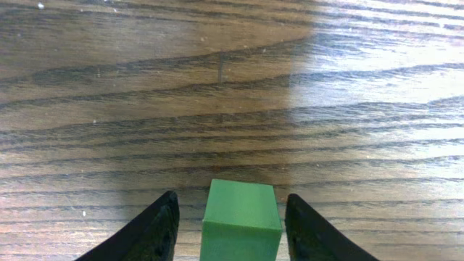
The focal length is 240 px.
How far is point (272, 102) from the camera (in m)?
0.09
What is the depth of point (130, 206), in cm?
10.5
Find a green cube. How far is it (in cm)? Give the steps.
Location: (242, 225)
Edge pixels: (204, 219), (280, 225)
Size in pixels = √((280 - 204)² + (225 - 219)²) = 76 px
Physical size ≈ 2.4 cm
Distance = focal length · physical size / size in pixels = 240 · 2.4 / 76 = 7.6 cm
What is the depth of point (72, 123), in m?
0.09
